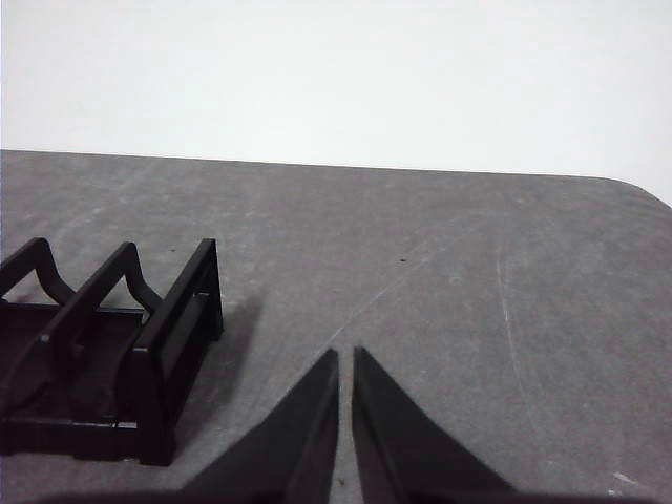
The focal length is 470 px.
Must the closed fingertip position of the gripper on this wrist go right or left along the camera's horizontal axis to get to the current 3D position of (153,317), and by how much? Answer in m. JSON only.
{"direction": "left", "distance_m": 0.098}

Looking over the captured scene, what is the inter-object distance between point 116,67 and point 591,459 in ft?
2.357

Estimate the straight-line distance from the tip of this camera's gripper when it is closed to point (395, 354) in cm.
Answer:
22.8

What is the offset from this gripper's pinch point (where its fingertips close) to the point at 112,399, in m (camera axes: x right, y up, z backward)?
(-0.129, -0.053, -0.140)

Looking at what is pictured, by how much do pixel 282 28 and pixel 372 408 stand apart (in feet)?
2.153

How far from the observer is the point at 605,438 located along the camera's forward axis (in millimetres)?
286

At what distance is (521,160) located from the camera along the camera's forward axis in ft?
2.396

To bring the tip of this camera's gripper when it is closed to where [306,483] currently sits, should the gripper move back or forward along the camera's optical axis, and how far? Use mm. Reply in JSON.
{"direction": "back", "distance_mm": 46}

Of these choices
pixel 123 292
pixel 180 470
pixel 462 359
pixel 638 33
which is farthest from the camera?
pixel 638 33

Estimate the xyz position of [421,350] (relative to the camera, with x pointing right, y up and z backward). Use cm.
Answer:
(5.7, -7.4, -35.0)

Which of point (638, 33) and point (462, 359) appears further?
point (638, 33)

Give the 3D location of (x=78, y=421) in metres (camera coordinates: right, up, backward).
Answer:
(-0.140, -0.090, -0.250)

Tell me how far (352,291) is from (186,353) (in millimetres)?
170

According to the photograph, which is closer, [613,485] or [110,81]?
[613,485]

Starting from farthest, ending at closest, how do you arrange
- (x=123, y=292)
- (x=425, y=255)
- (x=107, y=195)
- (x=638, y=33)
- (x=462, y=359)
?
(x=638, y=33) → (x=107, y=195) → (x=425, y=255) → (x=123, y=292) → (x=462, y=359)

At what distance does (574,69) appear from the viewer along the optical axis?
0.671 m

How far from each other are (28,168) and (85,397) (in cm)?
50.1

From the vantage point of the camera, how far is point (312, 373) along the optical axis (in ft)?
0.343

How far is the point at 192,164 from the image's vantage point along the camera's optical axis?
702mm

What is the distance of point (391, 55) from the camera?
66.2cm

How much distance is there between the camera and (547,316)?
0.398 meters

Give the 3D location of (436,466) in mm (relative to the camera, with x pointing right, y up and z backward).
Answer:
(14, -32, -70)

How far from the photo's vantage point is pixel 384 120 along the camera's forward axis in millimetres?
703

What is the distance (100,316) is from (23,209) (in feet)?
0.917

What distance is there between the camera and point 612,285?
0.449 m

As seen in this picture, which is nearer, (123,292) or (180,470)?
(180,470)

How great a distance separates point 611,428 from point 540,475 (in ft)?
0.218
